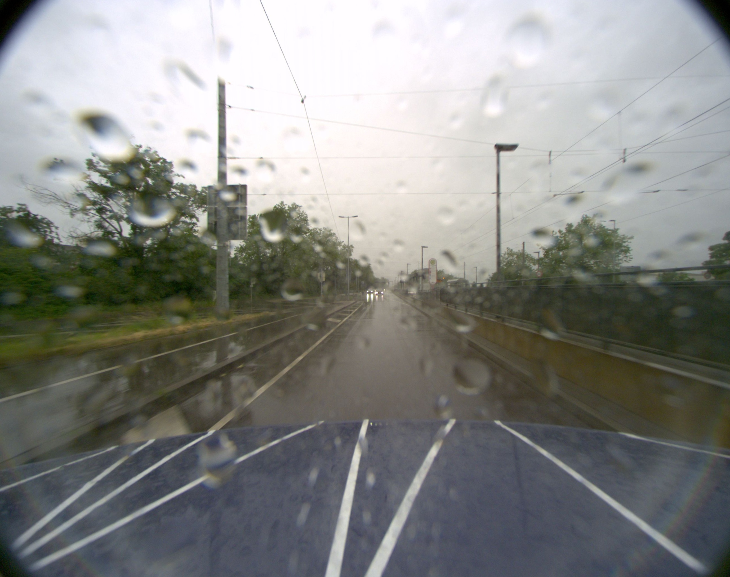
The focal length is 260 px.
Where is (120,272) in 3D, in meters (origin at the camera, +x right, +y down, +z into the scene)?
(-20.68, -1.63, 21.54)

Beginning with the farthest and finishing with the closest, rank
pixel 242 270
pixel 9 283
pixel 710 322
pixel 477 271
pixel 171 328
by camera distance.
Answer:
pixel 477 271, pixel 242 270, pixel 9 283, pixel 171 328, pixel 710 322

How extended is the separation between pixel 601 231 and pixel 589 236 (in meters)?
3.04

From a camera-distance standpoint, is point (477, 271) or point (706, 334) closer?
point (706, 334)

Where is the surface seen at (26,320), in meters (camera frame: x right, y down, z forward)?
(-18.06, 1.55, 13.63)

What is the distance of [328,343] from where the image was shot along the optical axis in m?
8.08

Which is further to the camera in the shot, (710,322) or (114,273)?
(114,273)

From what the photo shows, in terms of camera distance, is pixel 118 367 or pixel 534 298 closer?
pixel 534 298

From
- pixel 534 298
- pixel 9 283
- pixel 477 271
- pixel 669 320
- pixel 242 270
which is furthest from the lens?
pixel 477 271

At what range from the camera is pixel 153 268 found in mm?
20900

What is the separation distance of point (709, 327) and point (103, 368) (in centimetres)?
872

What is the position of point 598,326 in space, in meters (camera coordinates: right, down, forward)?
(2.96, 0.44, 3.26)

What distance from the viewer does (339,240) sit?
68151mm

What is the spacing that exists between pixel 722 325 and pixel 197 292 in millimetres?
30237

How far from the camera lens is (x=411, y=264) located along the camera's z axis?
3669 cm

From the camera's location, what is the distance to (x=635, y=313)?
2786 millimetres

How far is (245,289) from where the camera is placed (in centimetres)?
3688

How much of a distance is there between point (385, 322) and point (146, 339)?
8763 millimetres

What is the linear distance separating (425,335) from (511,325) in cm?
323

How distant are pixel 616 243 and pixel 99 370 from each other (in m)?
49.4

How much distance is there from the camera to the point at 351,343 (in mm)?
7893

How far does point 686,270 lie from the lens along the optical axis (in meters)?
24.3

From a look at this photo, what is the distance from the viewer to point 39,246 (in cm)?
1934
